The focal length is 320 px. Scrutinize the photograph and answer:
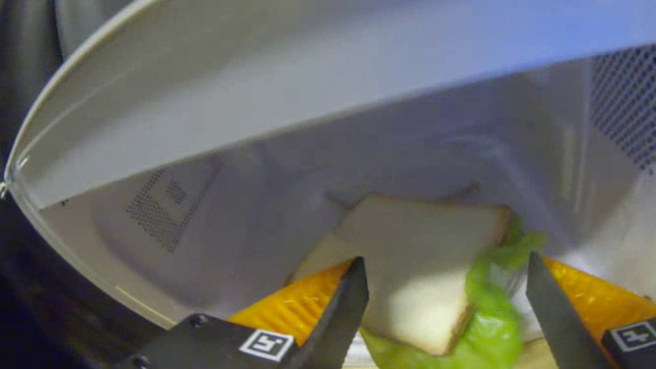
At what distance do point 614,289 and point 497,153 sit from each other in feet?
0.694

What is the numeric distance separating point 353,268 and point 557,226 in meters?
0.145

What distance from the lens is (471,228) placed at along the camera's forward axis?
0.520 feet

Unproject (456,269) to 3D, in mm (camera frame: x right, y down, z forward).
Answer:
(60, 50, 142)

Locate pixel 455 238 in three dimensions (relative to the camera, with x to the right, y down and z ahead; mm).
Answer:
(66, 35, 158)

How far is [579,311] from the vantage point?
7.2cm

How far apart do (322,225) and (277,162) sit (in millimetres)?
124

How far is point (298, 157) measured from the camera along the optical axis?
1.204ft

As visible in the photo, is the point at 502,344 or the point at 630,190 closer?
the point at 630,190

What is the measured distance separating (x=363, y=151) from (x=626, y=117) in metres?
0.281

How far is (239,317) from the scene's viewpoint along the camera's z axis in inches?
4.01

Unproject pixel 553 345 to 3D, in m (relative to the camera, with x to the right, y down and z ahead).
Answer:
(0.073, 0.076, 0.082)

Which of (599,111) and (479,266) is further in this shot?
(479,266)

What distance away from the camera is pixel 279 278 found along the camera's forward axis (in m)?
0.256

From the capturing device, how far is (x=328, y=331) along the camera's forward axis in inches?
3.86

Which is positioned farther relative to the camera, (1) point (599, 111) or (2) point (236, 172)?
(2) point (236, 172)

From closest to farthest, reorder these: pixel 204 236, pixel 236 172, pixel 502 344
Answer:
pixel 502 344 → pixel 204 236 → pixel 236 172

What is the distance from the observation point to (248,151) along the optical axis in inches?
14.40

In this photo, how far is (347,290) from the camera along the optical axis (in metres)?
0.125

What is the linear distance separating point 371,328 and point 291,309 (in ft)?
0.177

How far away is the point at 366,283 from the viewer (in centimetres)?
15.1

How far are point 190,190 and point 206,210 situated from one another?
26mm

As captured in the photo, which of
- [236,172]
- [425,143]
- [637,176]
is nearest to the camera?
[637,176]
